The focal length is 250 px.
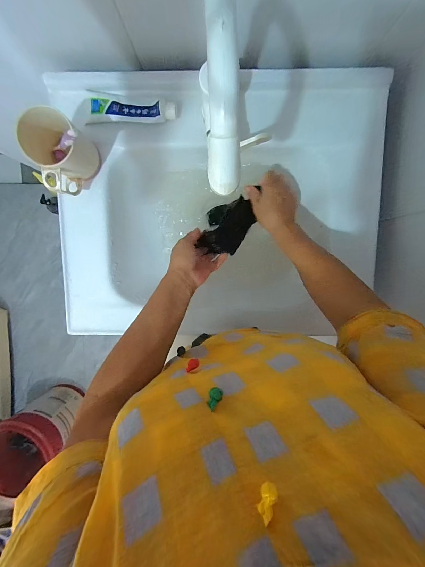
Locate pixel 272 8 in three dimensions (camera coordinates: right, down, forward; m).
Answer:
(0.086, -0.395, 0.359)

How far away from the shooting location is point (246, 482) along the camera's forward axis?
17.0 centimetres

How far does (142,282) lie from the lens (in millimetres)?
552

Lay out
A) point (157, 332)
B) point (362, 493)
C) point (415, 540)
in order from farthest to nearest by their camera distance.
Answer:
point (157, 332) → point (362, 493) → point (415, 540)

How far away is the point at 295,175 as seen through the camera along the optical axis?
513 millimetres

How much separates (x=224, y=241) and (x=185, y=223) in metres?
0.13

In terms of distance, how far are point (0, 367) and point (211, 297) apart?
1268 millimetres

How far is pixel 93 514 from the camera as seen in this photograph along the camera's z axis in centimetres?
16.5

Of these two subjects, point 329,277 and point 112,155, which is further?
point 112,155

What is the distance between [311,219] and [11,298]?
1.45m

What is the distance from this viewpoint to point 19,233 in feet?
4.10

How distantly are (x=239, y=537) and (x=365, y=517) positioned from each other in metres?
0.07

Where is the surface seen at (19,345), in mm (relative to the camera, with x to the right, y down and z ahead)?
(-987, 315, 1279)

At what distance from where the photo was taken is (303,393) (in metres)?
0.21

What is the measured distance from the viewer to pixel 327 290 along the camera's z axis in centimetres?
38.1

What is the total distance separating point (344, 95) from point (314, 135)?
7.2 cm

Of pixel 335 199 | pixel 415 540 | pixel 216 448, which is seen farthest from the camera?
pixel 335 199

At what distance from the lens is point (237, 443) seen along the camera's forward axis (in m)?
0.19

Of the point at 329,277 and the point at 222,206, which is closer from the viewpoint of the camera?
the point at 329,277

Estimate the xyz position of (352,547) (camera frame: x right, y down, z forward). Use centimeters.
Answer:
(7.4, 14.0, 13.3)

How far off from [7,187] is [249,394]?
1.54 m

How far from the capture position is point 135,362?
0.32m

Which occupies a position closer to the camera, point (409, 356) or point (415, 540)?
point (415, 540)
